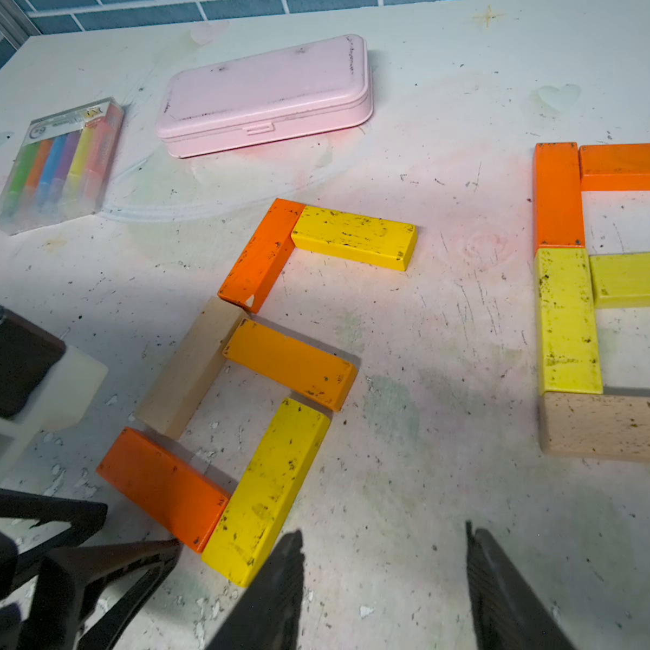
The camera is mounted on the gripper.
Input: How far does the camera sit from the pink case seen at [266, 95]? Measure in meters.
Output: 0.324 m.
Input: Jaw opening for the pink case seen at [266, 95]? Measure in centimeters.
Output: 8.6 cm.
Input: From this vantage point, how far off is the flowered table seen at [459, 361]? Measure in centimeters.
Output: 22.9 cm.
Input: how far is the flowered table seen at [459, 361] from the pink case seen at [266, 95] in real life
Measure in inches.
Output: 10.9 in.
